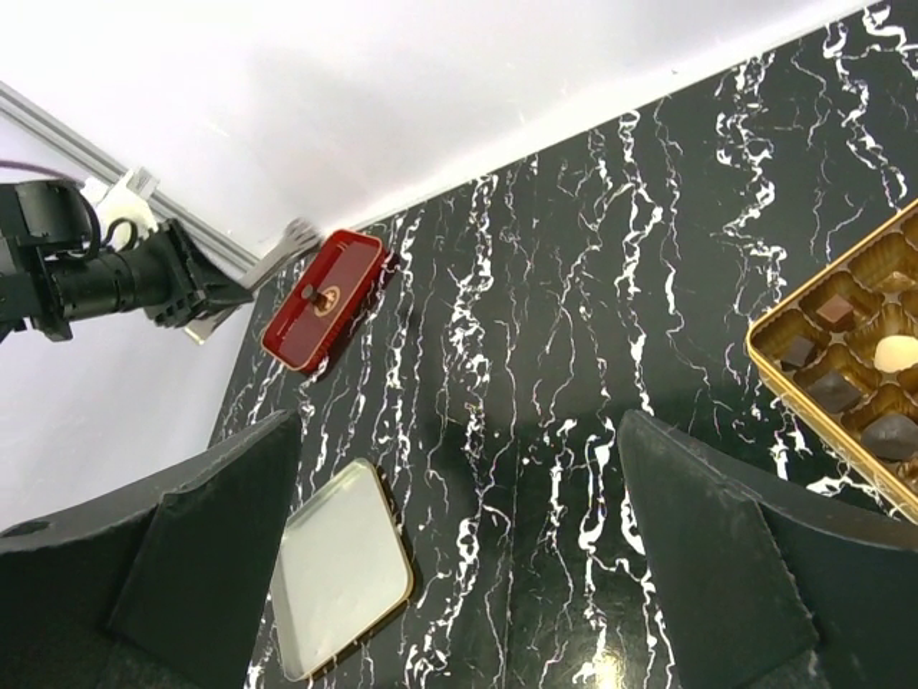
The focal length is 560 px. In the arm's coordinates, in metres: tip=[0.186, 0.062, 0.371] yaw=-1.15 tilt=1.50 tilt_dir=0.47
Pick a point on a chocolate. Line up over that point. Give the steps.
Chocolate: pixel (834, 394)
Going straight down, the gripper lands at: (753, 619)
Error right in the image ≈ 0.099 m
Error up in the image ≈ 0.134 m
Image right, in the arm's axes = (cos(yaw), sin(yaw)) = (cos(-1.15), sin(-1.15)) = (0.408, -0.913)
Image up, in the arm's axes = (-sin(yaw), cos(yaw)) = (0.913, 0.408)
Move = error right × image right + error up × image up = 0.099 × (0.408, -0.913) + 0.134 × (0.913, 0.408) = (0.163, -0.036) m
New position = tip + move = (0.186, 0.062) + (0.163, -0.036) = (0.349, 0.026) m
Length of the move = √(0.163² + (-0.036)²) = 0.167 m
Lined up before the move (within 0.02 m)? 0.167 ≥ 0.02, so no
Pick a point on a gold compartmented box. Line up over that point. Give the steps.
Gold compartmented box: pixel (811, 348)
Going straight down, the gripper lands at: (753, 619)
Error right in the image ≈ 0.098 m
Error up in the image ≈ 0.174 m
Image right, in the arm's axes = (cos(yaw), sin(yaw)) = (cos(-1.15), sin(-1.15)) = (0.408, -0.913)
Image up, in the arm's axes = (-sin(yaw), cos(yaw)) = (0.913, 0.408)
Move = error right × image right + error up × image up = 0.098 × (0.408, -0.913) + 0.174 × (0.913, 0.408) = (0.199, -0.018) m
New position = tip + move = (0.186, 0.062) + (0.199, -0.018) = (0.385, 0.044) m
Length of the move = √(0.199² + (-0.018)²) = 0.200 m
Lined up before the move (within 0.02 m)? 0.200 ≥ 0.02, so no
